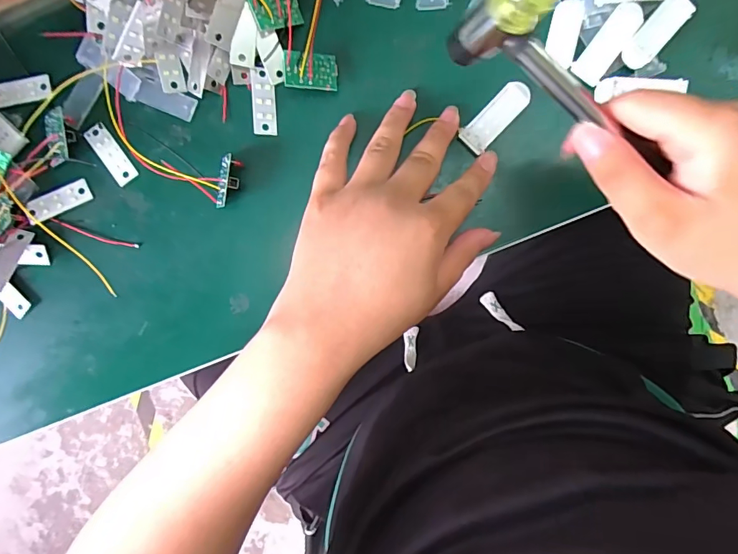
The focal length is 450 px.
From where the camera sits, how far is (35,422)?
0.333 m

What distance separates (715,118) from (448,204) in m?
0.133

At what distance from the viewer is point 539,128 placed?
314mm

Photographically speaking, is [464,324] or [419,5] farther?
[464,324]

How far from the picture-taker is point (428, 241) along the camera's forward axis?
0.847 feet

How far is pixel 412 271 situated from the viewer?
258 millimetres

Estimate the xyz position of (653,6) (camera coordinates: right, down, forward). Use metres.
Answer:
(0.194, -0.185, 0.307)

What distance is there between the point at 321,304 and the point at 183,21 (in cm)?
20.5

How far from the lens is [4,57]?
0.318 metres

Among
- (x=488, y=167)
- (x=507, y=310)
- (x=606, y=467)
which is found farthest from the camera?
(x=507, y=310)

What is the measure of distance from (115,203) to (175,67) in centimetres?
10.5

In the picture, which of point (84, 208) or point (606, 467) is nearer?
point (606, 467)

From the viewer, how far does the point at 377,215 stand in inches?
10.19

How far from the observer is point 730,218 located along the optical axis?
0.209 m

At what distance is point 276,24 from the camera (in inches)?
11.94

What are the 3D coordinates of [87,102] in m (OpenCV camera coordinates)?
(-0.201, -0.125, 0.322)

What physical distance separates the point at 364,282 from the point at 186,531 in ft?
0.564

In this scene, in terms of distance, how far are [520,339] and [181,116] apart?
0.347m

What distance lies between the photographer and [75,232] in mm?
324

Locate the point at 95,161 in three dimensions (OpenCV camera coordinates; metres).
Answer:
(-0.196, -0.083, 0.323)

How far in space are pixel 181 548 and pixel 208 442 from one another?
0.194ft

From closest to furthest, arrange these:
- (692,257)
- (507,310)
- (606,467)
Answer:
(692,257) < (606,467) < (507,310)

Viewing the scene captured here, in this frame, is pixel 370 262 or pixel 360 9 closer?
pixel 370 262
